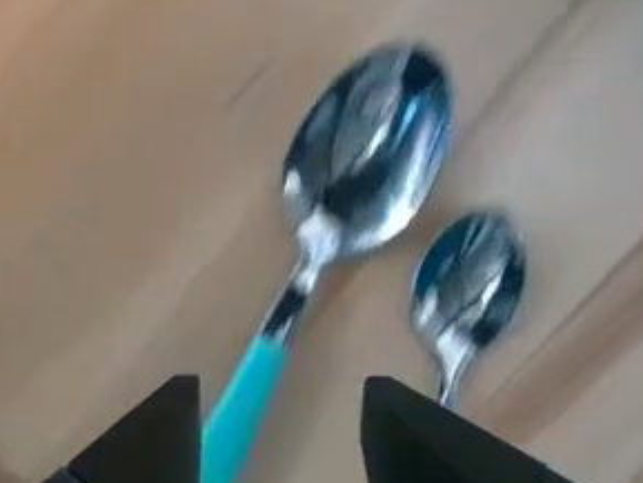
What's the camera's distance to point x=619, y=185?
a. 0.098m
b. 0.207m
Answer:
b
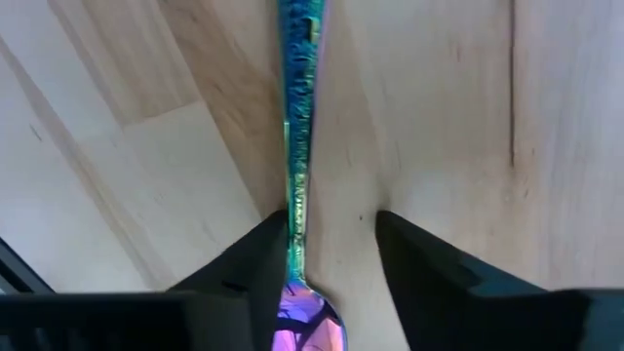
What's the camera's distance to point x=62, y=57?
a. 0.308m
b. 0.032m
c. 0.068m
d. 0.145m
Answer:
c
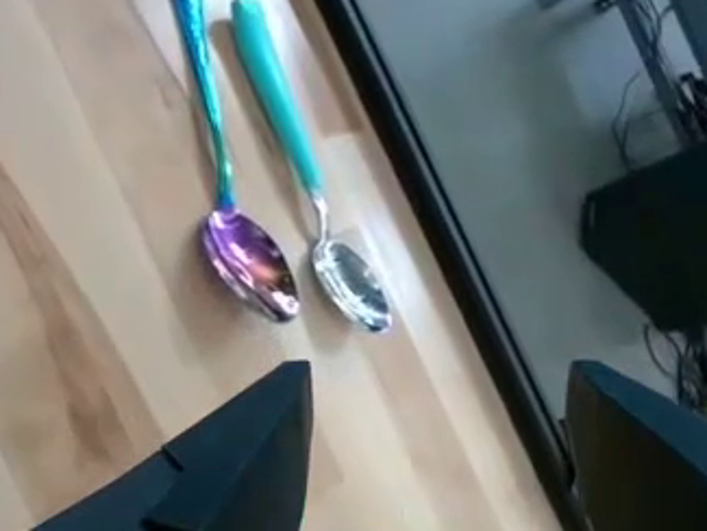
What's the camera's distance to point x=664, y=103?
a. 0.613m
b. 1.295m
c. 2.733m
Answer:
c
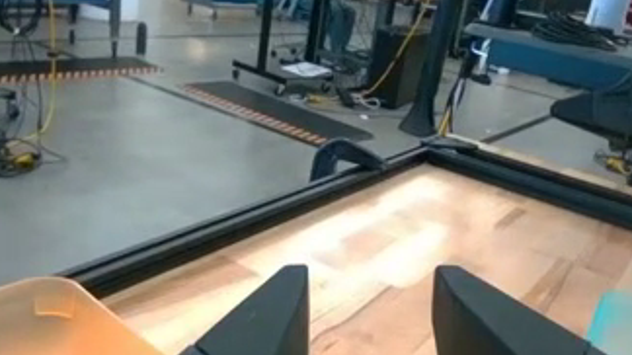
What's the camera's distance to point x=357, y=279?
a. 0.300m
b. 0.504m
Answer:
b
